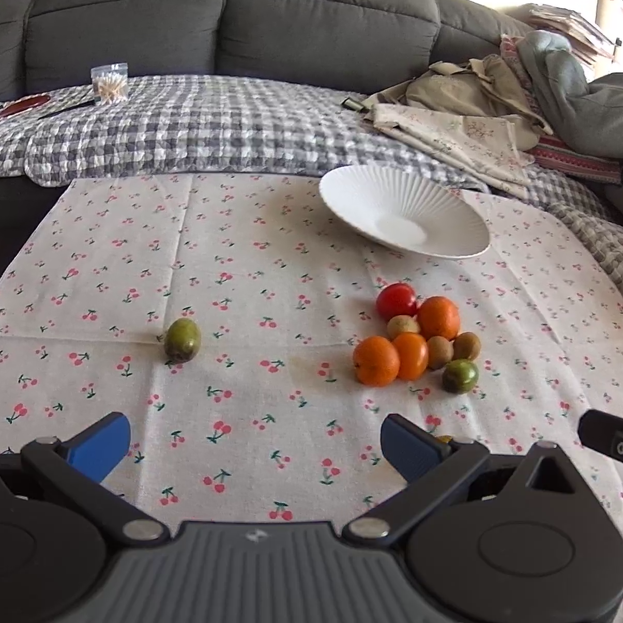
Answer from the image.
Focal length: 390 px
Does moving the red tomato @ (396, 299) a short way to the left in the image take it farther from the green fruit @ (181, 343)? no
To keep a tool well away from the green fruit @ (181, 343), on which side of the orange tomato @ (411, 345) should it wait, right or left in the image? right
